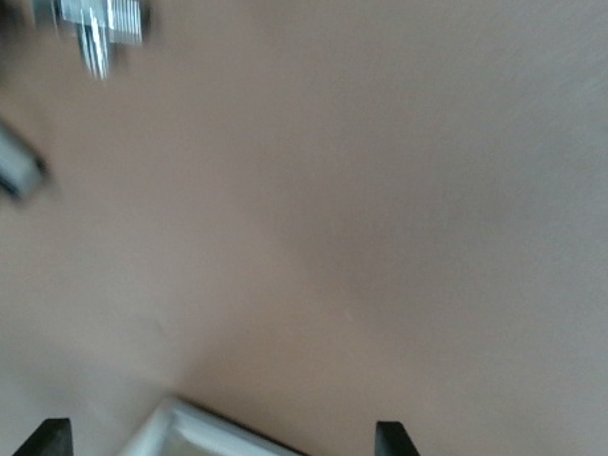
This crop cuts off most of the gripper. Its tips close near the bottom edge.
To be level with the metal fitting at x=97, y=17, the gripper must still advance 0.114 metres.
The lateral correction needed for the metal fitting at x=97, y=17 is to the left.
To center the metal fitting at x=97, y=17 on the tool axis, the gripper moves 0.072 metres to the left and 0.175 metres up.
